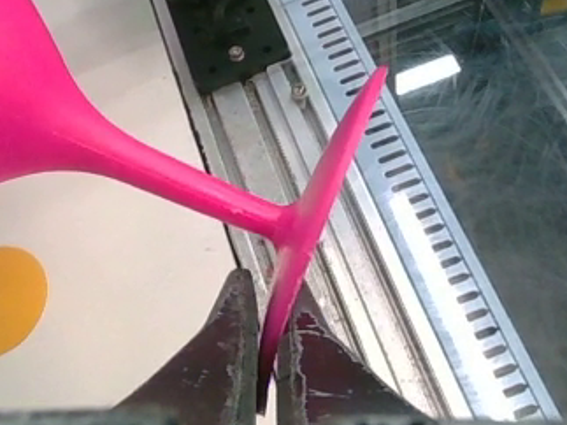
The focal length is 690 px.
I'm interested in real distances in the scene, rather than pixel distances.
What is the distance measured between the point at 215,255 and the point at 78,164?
282 mm

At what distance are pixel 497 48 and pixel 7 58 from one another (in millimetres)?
385

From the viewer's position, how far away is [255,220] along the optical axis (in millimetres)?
140

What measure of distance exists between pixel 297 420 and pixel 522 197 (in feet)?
1.164

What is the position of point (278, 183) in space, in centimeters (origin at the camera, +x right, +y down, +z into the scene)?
(-0.3, -1.8, 43.3)

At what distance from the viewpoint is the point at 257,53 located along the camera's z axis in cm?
47.3

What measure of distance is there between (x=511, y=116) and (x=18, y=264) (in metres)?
0.326

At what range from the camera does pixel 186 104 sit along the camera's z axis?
47.5cm

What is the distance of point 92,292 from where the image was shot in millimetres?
421

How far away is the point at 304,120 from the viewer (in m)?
0.450

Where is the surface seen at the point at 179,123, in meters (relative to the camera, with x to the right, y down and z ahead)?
(-0.071, -0.061, 0.468)

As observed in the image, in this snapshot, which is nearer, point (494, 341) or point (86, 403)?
point (494, 341)

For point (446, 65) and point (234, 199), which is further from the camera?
point (446, 65)

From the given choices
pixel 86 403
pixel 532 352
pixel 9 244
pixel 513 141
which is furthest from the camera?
pixel 9 244

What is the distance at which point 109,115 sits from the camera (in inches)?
18.99

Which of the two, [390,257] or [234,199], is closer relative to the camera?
[234,199]

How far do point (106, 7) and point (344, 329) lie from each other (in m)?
0.320

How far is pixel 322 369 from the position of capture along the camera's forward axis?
92mm

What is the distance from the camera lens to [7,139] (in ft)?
0.426

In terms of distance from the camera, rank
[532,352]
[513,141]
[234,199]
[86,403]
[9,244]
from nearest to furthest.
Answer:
1. [234,199]
2. [532,352]
3. [86,403]
4. [513,141]
5. [9,244]

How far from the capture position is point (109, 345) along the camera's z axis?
403mm

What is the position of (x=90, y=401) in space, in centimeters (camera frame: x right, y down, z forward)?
(-11.0, 10.8, 38.9)

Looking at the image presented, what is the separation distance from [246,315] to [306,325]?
0.46 inches
